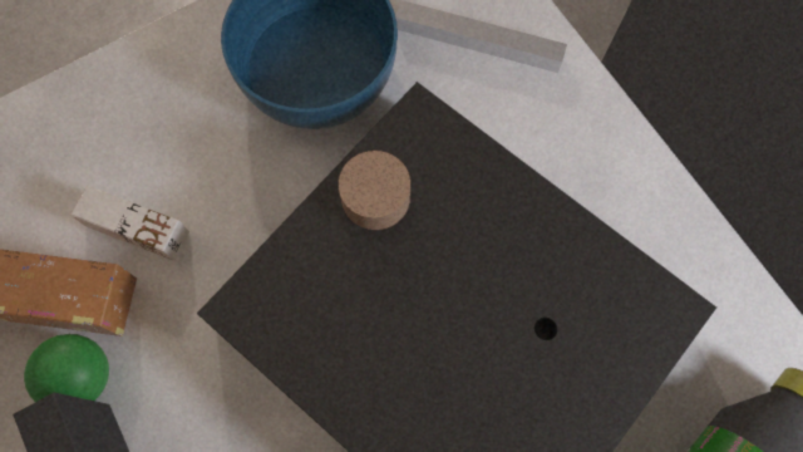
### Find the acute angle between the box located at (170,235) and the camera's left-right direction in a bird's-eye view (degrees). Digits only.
21

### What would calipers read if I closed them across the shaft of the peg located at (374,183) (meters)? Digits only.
0.038

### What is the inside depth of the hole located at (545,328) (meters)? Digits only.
0.018

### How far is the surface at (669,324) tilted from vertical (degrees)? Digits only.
90

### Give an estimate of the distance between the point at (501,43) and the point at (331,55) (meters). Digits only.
0.112

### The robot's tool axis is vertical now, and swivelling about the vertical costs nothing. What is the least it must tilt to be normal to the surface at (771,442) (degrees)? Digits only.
16

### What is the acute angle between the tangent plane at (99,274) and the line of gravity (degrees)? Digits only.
90

